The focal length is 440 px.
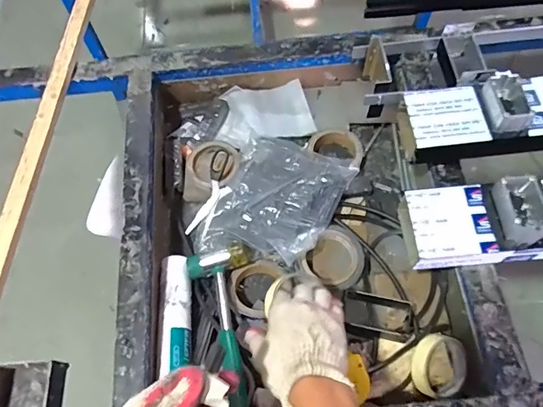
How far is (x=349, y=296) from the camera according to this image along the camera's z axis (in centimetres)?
65.9

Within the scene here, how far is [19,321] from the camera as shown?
1267 mm

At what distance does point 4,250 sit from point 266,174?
40.7 cm

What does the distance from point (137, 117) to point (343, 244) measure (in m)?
0.41

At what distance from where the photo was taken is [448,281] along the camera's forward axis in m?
0.67

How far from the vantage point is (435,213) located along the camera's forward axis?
593mm

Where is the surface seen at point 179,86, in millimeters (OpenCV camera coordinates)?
(-176, -223, 832)

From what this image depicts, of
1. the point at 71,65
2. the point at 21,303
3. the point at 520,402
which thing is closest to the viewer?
the point at 520,402

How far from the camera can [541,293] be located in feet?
4.60

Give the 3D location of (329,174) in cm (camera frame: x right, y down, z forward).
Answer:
(9.7, -4.8, 73.4)

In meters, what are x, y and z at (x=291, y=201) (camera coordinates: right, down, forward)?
(0.033, -0.003, 0.713)

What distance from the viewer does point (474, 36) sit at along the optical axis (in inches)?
29.62

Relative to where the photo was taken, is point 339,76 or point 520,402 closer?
point 520,402

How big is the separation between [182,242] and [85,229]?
725 mm

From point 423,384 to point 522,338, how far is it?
0.98 metres

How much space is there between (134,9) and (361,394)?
199.4cm

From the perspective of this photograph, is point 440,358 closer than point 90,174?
Yes

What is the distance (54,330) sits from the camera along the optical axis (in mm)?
1284

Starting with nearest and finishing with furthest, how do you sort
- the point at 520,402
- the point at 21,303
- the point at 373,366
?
the point at 520,402, the point at 373,366, the point at 21,303

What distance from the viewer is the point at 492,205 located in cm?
58.8

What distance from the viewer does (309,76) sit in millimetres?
833

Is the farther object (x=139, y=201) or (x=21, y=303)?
(x=21, y=303)

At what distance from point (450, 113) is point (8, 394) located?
75.7 centimetres
